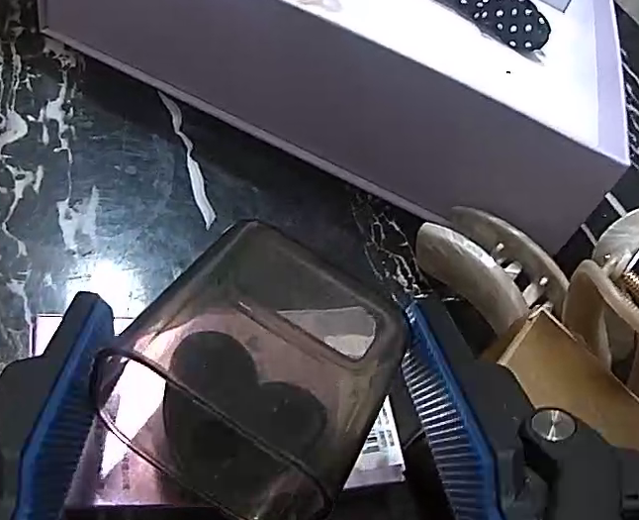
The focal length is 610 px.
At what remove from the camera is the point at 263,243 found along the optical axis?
0.112 m

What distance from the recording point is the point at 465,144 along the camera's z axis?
186 mm

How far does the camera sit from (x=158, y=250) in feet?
0.592

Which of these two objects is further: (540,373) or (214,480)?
(540,373)

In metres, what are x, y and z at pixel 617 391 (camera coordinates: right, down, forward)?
(0.081, 0.038, 0.149)

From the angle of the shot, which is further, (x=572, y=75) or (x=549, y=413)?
(x=572, y=75)

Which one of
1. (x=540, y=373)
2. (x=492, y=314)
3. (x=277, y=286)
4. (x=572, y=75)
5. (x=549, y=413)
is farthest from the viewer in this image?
(x=572, y=75)

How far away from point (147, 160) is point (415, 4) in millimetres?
177

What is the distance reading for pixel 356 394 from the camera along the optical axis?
0.321ft

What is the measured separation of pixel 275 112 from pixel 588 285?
11.8 cm

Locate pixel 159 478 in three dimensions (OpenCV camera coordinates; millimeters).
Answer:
(-35, 51, 130)

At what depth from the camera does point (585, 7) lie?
29.4 cm

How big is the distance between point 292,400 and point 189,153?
0.437ft

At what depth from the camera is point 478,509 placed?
0.078m

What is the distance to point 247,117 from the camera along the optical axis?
0.695 ft

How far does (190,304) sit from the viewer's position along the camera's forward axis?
0.317ft

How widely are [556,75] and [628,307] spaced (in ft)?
0.626

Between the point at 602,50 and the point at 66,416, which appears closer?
the point at 66,416

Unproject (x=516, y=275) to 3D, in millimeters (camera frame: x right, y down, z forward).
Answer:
(65, 7, 194)

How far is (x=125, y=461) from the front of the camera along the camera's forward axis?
12.9 centimetres

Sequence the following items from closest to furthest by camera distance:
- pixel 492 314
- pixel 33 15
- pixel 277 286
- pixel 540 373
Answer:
1. pixel 277 286
2. pixel 540 373
3. pixel 492 314
4. pixel 33 15

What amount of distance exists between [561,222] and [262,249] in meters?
0.126

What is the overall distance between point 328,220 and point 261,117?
0.044 metres
